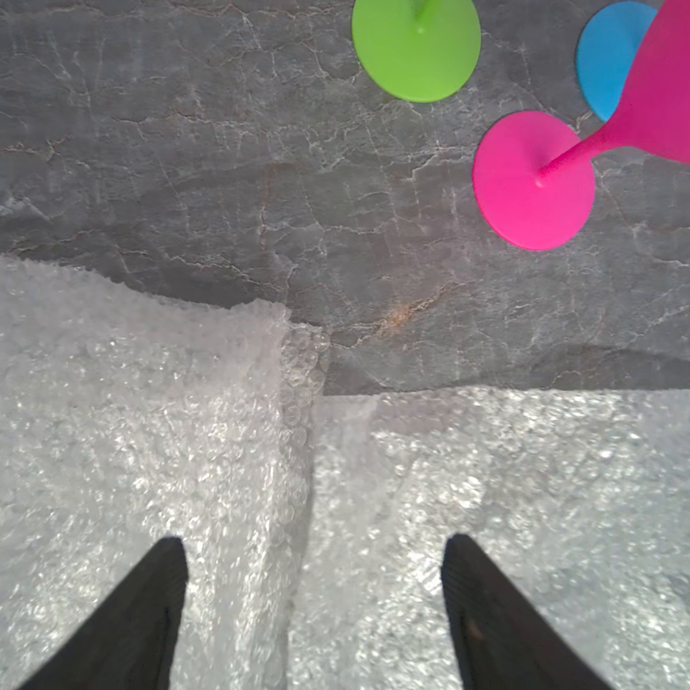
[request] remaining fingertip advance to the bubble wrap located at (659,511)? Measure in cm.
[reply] Depth-wise, along the approach, the bubble wrap located at (659,511) lies in front of the fingers by 9.8 cm.
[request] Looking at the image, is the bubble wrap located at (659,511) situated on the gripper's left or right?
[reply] Measured against the claw, the bubble wrap located at (659,511) lies right.
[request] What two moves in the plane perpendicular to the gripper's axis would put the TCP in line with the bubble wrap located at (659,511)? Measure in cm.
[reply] In the tool frame, pointing the fingers straight at the bubble wrap located at (659,511) calls for a shift of 21.0 cm right and 9.9 cm down.
